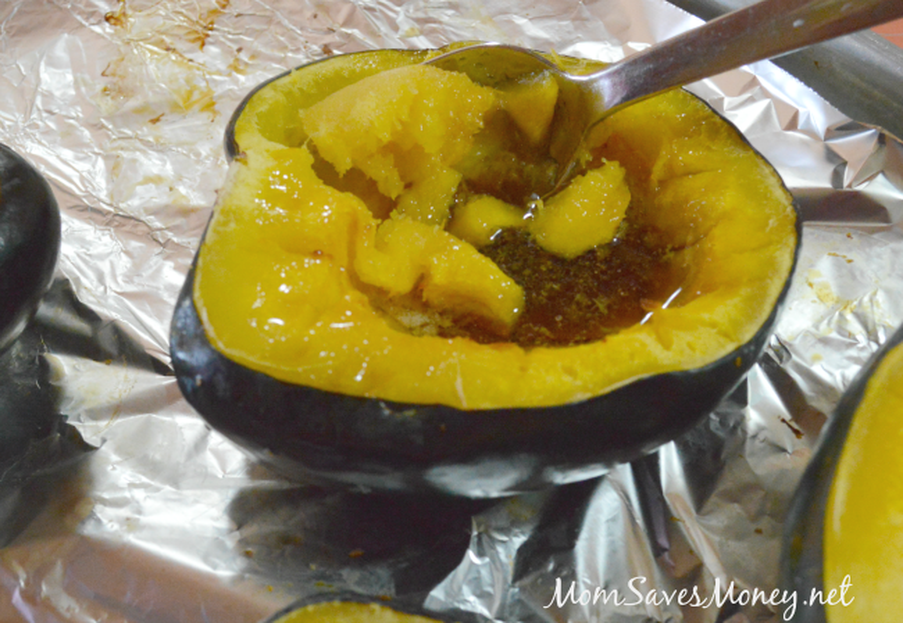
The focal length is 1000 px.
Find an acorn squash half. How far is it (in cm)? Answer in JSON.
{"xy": [421, 255], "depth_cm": 23.5}
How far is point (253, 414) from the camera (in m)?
0.20
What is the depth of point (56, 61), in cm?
34.0
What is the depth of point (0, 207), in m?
0.24
